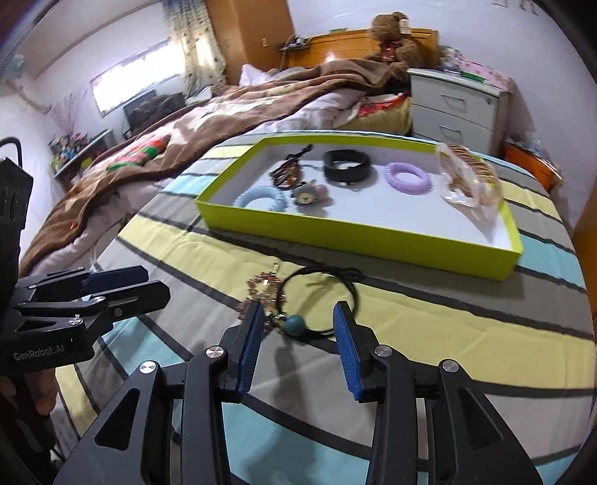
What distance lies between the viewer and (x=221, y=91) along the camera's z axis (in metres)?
1.560

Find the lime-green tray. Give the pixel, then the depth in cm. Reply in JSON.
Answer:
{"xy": [373, 233], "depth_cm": 14.1}

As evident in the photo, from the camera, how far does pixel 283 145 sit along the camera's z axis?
0.280 m

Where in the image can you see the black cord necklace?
(328, 284)

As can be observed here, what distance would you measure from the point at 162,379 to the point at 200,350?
77mm

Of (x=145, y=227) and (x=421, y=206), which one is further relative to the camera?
(x=145, y=227)

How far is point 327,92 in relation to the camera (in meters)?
0.681

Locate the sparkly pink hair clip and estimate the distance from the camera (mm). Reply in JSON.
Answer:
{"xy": [261, 291], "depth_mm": 154}

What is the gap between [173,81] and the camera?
1759mm

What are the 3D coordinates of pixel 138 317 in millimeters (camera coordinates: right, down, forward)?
(-138, 58, 160)

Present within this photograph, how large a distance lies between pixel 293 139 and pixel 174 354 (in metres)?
0.268

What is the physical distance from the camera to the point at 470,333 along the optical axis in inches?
4.21

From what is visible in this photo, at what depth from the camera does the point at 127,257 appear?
220 millimetres

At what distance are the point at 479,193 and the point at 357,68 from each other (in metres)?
1.054

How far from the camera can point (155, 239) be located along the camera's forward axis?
0.230 metres

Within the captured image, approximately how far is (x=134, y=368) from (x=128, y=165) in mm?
641

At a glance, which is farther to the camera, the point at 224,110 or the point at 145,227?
the point at 224,110

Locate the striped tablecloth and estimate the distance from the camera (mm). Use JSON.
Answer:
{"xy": [448, 321], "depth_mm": 117}

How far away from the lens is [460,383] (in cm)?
5.3

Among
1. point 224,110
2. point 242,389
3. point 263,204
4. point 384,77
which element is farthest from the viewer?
point 224,110

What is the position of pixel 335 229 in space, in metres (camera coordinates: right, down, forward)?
(0.026, -0.014, 0.152)
